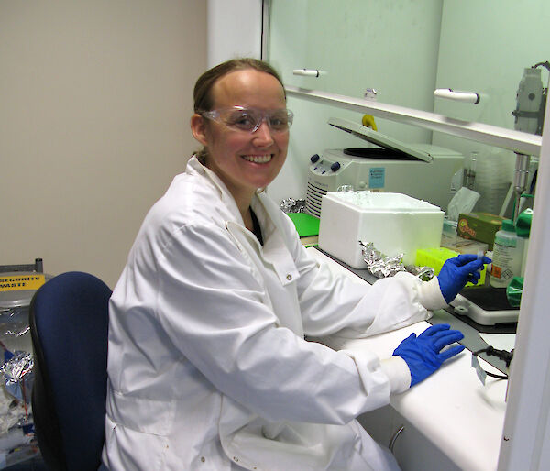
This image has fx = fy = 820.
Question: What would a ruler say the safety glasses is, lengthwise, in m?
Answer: Looks like 0.16 metres.

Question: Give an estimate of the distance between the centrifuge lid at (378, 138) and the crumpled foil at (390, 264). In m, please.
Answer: Estimated: 0.41 metres.

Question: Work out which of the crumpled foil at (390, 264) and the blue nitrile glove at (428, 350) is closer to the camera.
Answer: The blue nitrile glove is the nearer one.

